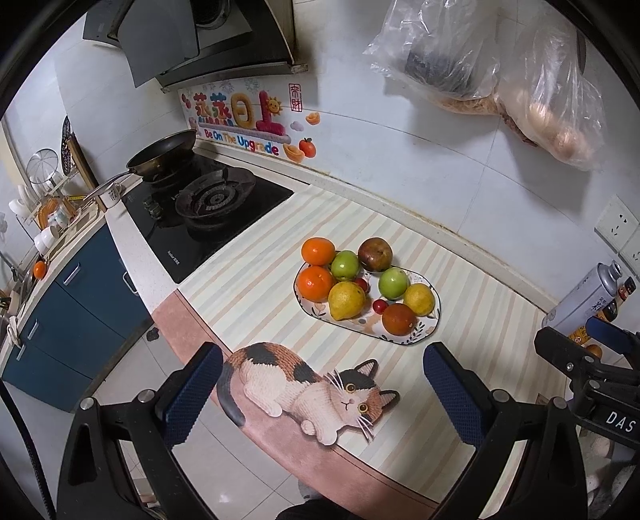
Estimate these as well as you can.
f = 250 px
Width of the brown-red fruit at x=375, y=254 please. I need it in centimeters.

around 6.0 cm

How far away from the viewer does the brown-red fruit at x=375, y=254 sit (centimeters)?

around 41.8 cm

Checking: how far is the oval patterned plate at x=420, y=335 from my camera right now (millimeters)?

around 384 mm

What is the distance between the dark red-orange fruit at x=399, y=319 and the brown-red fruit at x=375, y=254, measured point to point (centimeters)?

around 12.0 cm

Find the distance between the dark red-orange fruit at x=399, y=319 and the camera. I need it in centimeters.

around 36.7 cm

